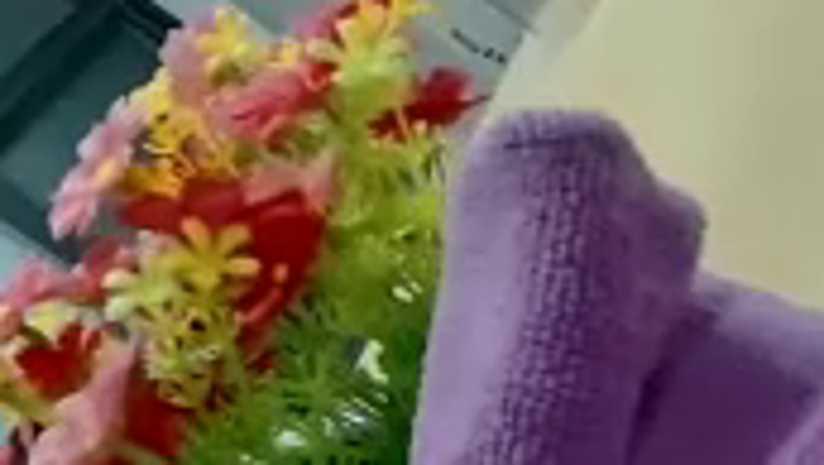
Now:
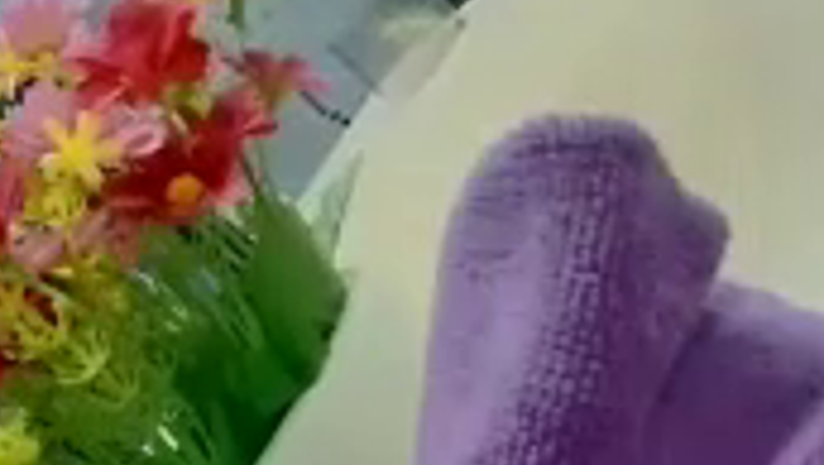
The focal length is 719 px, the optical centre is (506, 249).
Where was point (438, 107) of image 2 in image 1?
[601, 47]
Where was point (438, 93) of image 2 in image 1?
[599, 31]
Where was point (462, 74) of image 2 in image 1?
[623, 8]
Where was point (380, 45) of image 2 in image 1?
out of view
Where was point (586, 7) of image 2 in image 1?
out of view
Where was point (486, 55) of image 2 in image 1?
out of view
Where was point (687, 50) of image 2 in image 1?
out of view
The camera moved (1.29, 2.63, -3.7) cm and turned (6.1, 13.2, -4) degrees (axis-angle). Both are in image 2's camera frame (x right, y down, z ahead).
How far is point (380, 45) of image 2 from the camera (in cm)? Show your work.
Same point in image 1: out of view, so can't triangulate
Estimated depth ≈ 84.9 cm
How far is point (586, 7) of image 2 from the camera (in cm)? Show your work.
Same point in image 1: out of view, so can't triangulate
Estimated depth ≈ 56.4 cm
